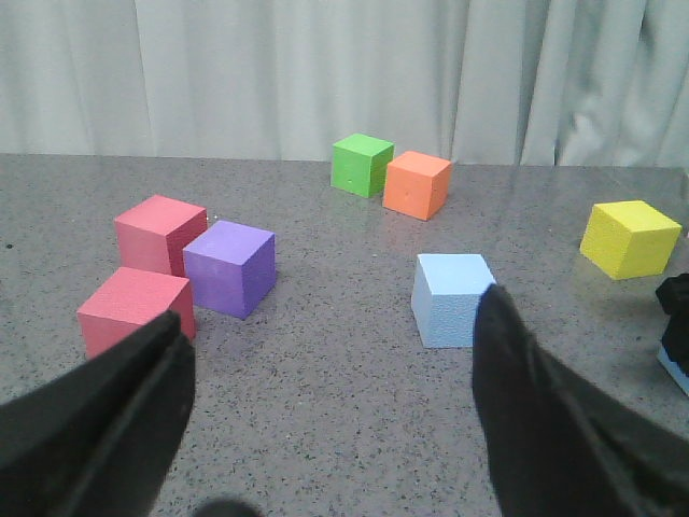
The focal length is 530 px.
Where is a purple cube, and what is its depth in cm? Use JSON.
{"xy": [230, 259], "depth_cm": 45.5}
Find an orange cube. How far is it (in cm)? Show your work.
Position in the image: (417, 183)
Opposite edges: (386, 178), (447, 192)
Size in the image = √((447 - 386)² + (192 - 178)²) = 63 px
Actual size ≈ 8.2 cm
Distance from the camera = focal length × actual size / size in the image = 530 × 8.2 / 63 = 69.0 cm
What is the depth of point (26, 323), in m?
0.46
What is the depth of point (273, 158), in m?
0.80
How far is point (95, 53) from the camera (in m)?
0.71
